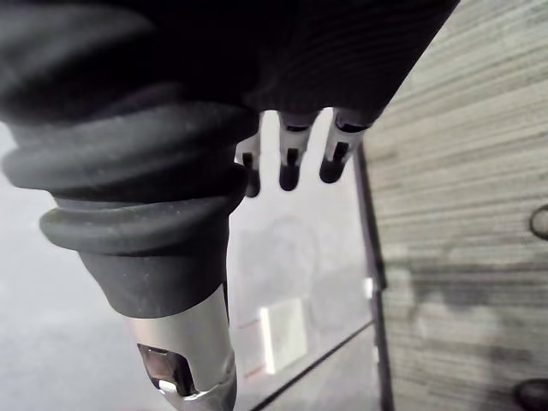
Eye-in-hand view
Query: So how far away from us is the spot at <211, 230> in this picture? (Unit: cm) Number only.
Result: 6.5
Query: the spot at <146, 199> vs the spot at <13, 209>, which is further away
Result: spot at <13, 209>
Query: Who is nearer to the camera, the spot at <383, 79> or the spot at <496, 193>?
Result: spot at <383, 79>
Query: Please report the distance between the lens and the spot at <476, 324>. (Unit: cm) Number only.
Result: 50.5
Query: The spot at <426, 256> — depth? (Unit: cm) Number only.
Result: 55.9
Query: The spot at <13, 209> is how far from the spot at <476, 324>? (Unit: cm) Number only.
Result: 70.8
